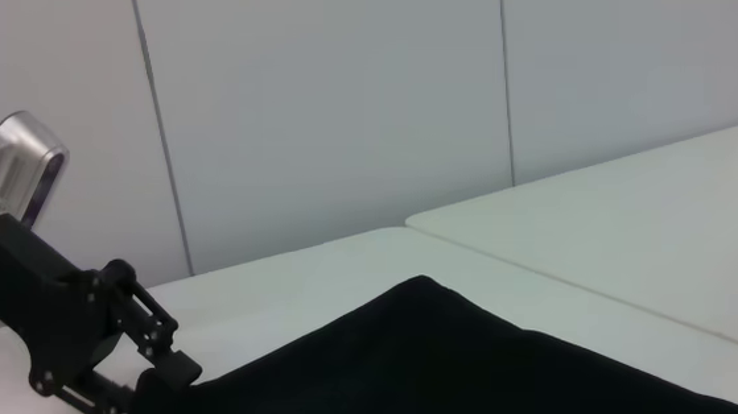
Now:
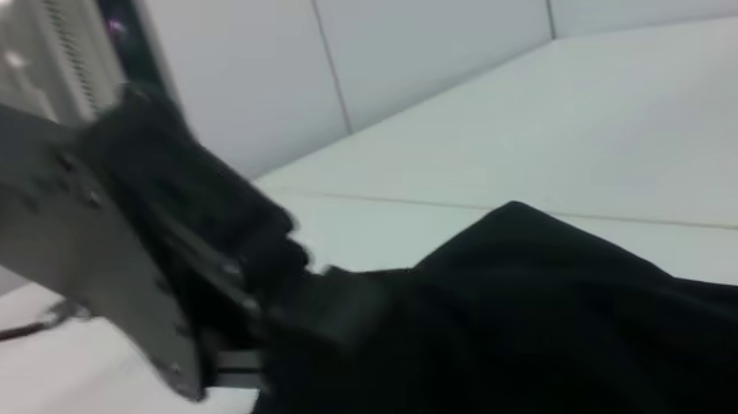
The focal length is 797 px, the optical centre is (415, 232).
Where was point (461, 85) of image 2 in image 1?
[638, 154]
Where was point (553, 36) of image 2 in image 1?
out of view
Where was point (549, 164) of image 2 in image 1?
[732, 276]
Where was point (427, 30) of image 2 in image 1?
[614, 93]
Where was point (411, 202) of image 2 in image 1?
[570, 285]
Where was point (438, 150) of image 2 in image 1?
[606, 229]
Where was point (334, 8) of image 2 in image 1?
[524, 58]
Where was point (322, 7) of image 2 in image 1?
[513, 55]
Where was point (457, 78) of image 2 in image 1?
[635, 146]
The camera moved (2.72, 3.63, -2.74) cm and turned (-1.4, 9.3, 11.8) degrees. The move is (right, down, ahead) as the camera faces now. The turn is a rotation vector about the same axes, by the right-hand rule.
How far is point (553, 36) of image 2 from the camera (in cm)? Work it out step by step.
Same point in image 1: out of view, so can't triangulate
Estimated depth: about 122.6 cm
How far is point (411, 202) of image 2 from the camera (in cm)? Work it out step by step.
Same point in image 1: (570, 285)
Lens distortion: small
Corrected for the turn = (570, 285) rotated by (1.4, -9.3, -11.8) degrees = (445, 246)
Parallax in y = 246 - 202 = 44 px
Pixels from centre = 246 - 232 = 14 px
Depth = (focal length * move down - pixels from centre * move ahead) / parallax = (797 * 3.63 - 14 * (-2.74)) / 44 = (2893.11 - (-38.36)) / 44 = 2931.47 / 44 = 66.6 cm
